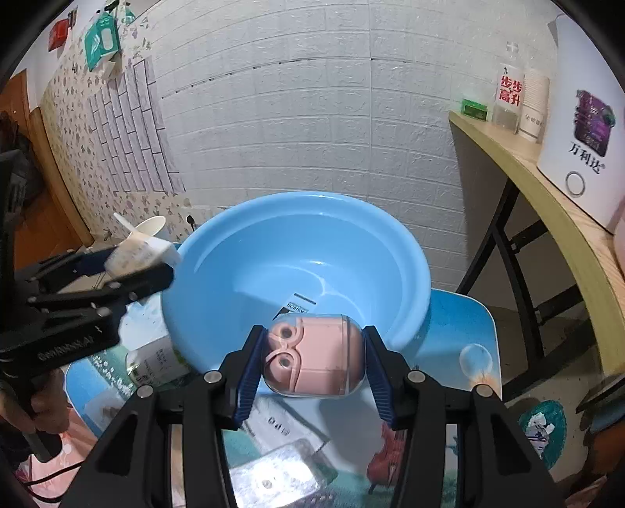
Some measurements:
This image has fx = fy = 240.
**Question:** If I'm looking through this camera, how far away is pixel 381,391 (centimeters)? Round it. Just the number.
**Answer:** 8

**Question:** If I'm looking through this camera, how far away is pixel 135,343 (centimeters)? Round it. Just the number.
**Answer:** 25

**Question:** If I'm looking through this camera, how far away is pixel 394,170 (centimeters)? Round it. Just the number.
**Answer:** 57

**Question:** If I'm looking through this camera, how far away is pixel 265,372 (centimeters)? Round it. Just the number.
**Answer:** 9

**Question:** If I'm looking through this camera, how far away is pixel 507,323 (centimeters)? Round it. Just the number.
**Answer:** 73

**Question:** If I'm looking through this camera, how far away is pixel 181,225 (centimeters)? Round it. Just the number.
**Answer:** 99

